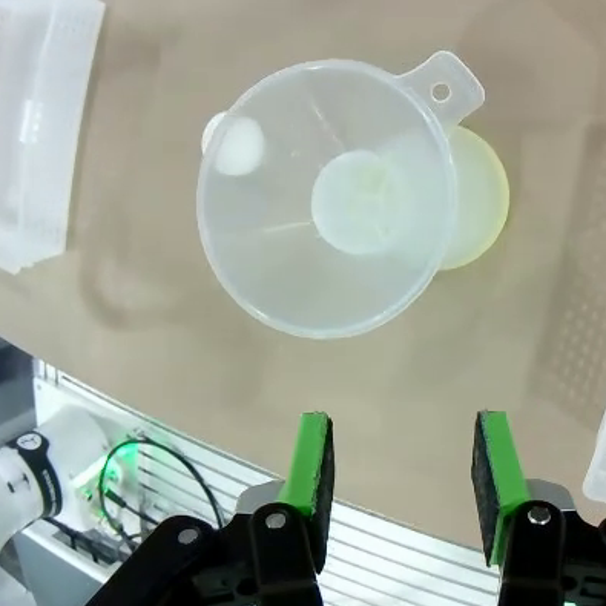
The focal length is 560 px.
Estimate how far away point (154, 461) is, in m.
0.73
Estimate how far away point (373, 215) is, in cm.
24.2
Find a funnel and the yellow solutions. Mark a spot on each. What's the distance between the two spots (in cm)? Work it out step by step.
Funnel: pixel (322, 197), depth: about 24.7 cm
Yellow solutions: pixel (488, 203), depth: about 36.0 cm
Difference in the image plane: about 9.8 cm
Depth difference = 36.0 - 24.7 = 11.3 cm
Distance = sqrt(difference in the image plane^2 + depth difference^2) = sqrt(9.8^2 + 11.3^2) = 15.0 cm
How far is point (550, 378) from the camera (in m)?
0.40
